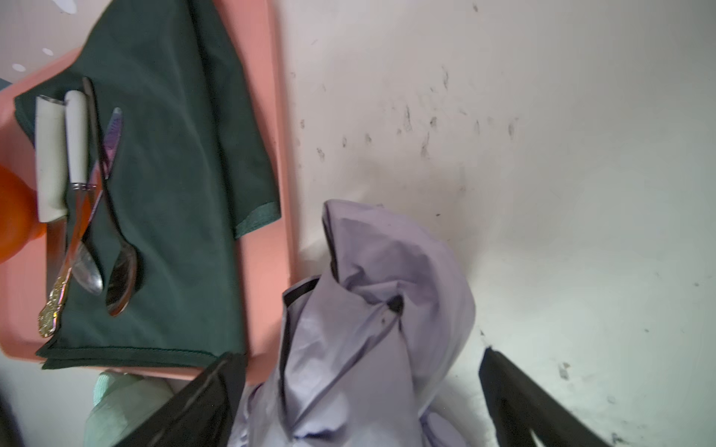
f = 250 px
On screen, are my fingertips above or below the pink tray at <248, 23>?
In the photo, the fingertips are below the pink tray at <248, 23>.
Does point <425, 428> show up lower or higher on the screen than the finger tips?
Point <425, 428> is lower in the photo.
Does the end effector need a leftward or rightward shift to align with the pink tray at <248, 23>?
Left!
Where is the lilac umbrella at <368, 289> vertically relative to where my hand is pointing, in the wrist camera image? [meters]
Roughly 0.023 m up.
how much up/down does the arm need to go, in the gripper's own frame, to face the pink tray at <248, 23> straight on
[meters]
0.126 m up relative to the gripper axis.
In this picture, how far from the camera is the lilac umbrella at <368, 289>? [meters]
About 0.097 m from the camera.
